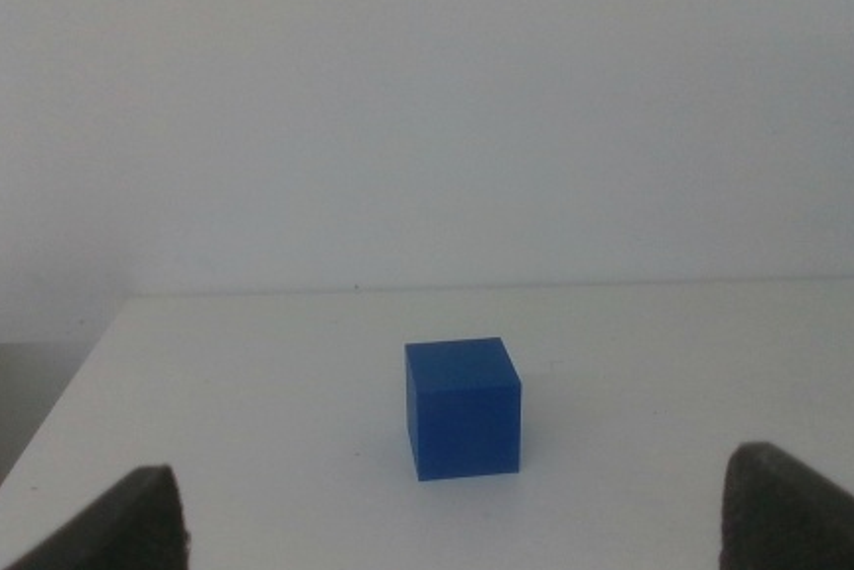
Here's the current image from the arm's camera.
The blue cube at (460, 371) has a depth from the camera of 45 centimetres.
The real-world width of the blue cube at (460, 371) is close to 6 centimetres.
